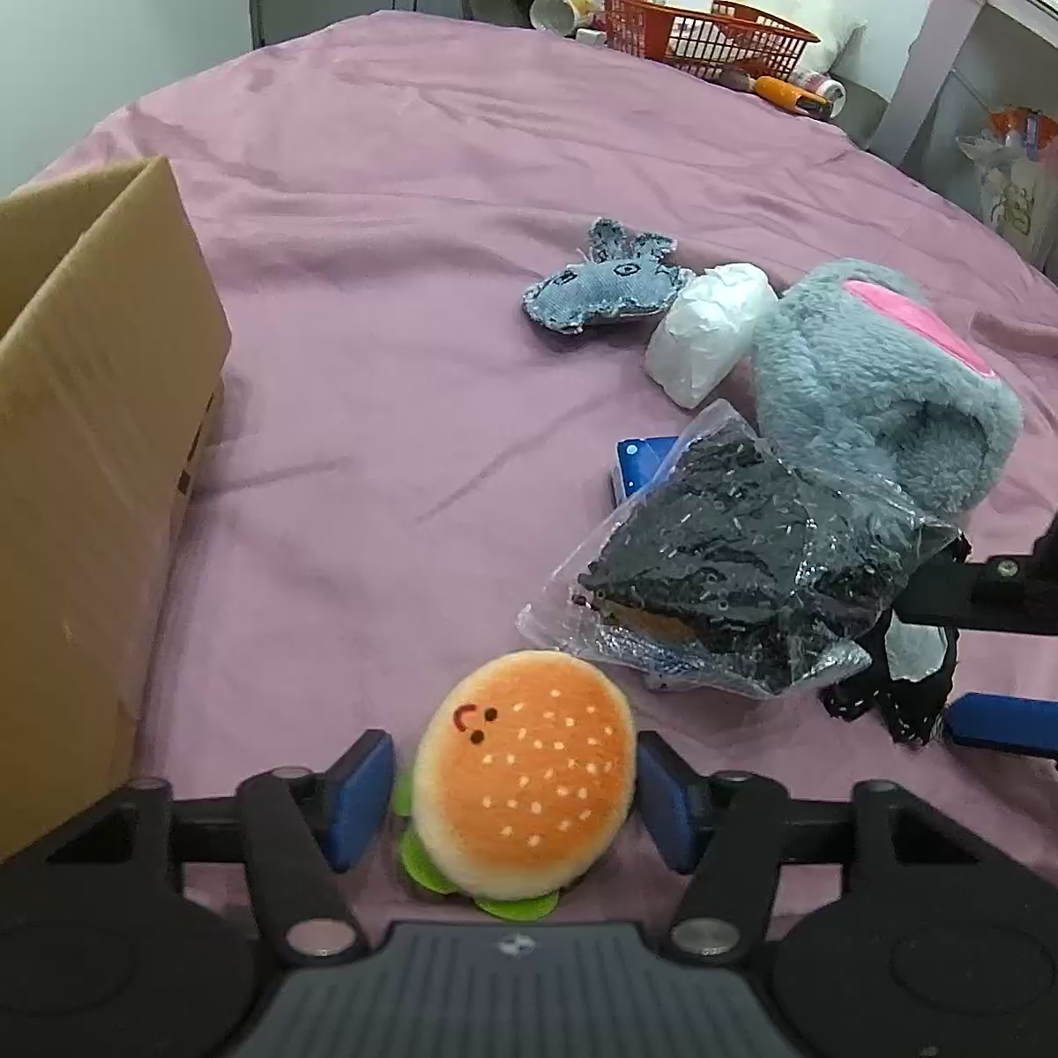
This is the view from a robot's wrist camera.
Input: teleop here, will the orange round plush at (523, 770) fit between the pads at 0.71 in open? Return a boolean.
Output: False
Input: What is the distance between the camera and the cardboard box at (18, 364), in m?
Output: About 0.090 m
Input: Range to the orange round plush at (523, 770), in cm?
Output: About 12.2 cm
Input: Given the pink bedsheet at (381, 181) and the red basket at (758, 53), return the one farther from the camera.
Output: The red basket
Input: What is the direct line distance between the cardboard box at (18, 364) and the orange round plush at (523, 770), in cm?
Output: About 12.4 cm
